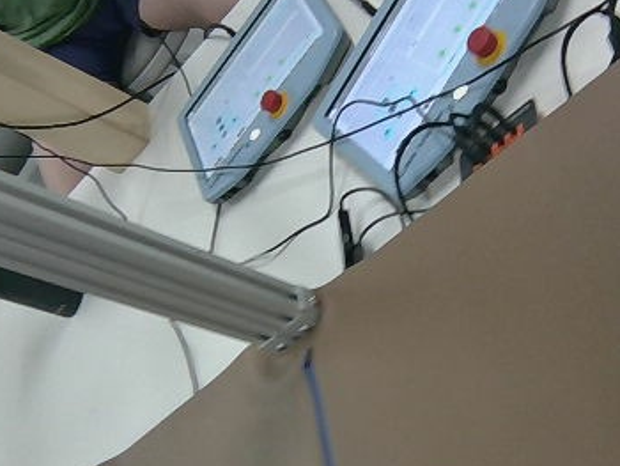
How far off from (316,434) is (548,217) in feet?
0.862

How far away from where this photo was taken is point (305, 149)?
1005 millimetres

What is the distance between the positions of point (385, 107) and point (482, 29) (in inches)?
5.36

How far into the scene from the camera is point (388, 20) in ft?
3.006

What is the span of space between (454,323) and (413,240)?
0.090 meters

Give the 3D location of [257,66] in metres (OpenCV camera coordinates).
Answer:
(-0.069, -0.223, 1.115)

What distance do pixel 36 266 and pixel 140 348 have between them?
591 mm

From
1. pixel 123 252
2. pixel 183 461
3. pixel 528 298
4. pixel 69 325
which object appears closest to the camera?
pixel 528 298

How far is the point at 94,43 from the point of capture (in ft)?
5.259

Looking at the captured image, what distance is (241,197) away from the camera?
3.581ft

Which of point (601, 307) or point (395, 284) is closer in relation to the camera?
point (601, 307)

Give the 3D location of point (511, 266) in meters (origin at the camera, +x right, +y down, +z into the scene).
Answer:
(0.143, 0.024, 0.575)

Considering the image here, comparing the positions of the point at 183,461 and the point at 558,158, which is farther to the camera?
the point at 183,461

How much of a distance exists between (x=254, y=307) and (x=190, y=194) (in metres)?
0.553

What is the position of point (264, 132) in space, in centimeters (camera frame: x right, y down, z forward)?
(-5.6, -12.7, 104.1)

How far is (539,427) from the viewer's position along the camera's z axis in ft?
1.685

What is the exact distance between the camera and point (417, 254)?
2.136ft

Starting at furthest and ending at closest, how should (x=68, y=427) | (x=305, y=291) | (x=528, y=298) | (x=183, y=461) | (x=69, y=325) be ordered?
(x=69, y=325) > (x=68, y=427) > (x=183, y=461) > (x=305, y=291) > (x=528, y=298)

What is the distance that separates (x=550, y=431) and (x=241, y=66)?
2.543ft

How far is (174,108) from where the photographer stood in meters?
1.341

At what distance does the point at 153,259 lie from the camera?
615 mm

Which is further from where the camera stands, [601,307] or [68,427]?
[68,427]

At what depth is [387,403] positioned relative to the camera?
622mm
